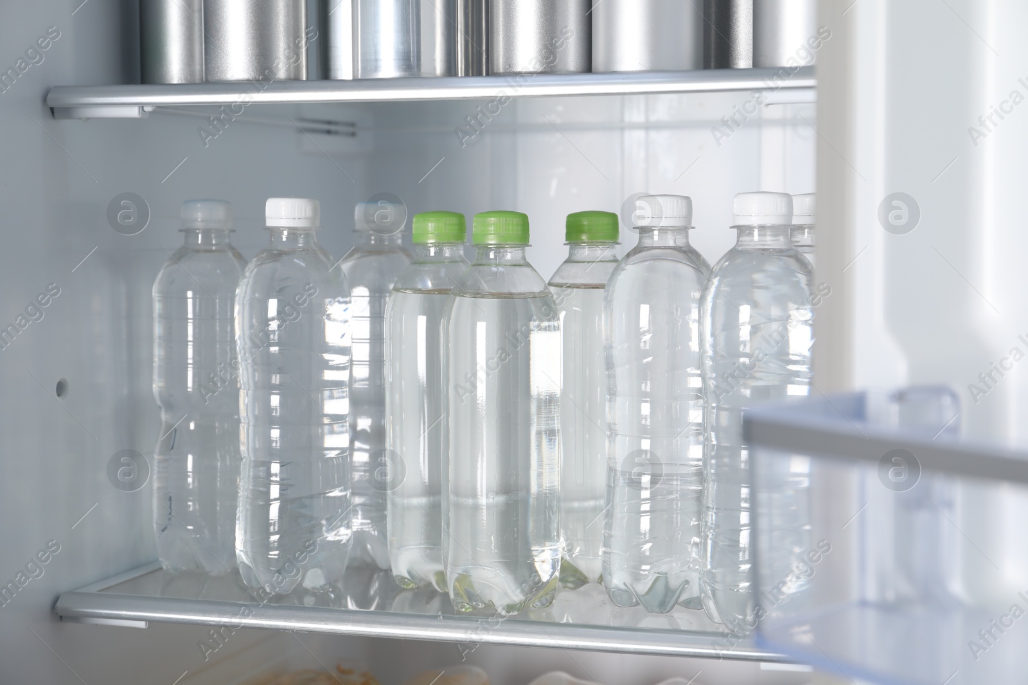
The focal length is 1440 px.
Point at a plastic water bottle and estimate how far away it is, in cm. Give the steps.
Location: (743, 381)
Endpoints: (722, 621), (771, 193)
Span in pixels = √((771 - 722)² + (621 - 193)²) = 431 px
Physical span ≈ 21.5 cm
Distance from the camera = focal length × physical span / span in pixels = 1440 × 21.5 / 431 = 71.8 cm
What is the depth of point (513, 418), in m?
0.736
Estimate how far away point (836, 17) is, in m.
0.527
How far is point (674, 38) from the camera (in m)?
0.688
